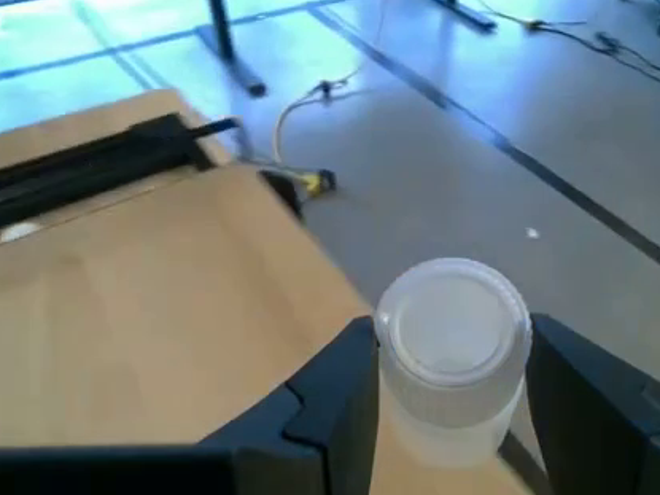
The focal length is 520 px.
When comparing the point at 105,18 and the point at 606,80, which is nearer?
the point at 606,80

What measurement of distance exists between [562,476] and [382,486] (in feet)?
0.52

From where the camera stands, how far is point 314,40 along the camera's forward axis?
2.84 metres

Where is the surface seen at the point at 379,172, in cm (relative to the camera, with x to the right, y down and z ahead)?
(20.0, -29.4, 201.2)

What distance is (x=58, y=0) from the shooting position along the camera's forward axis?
324.8 cm

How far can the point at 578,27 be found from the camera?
9.552 ft

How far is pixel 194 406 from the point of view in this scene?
25.5cm

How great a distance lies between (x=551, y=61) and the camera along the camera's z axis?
261.9 centimetres

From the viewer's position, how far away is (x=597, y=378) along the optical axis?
7.0 centimetres

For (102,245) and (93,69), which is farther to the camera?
(93,69)

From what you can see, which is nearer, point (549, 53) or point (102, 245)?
point (102, 245)

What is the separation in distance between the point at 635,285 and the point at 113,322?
5.417 feet

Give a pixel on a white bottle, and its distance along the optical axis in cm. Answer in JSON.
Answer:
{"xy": [447, 357], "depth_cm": 9.4}

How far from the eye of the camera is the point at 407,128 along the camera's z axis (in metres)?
2.22

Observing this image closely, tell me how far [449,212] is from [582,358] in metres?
1.80

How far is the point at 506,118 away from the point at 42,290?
224.0 cm

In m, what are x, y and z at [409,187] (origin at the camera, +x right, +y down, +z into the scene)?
(0.309, -0.231, 1.940)

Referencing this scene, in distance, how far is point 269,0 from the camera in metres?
3.23
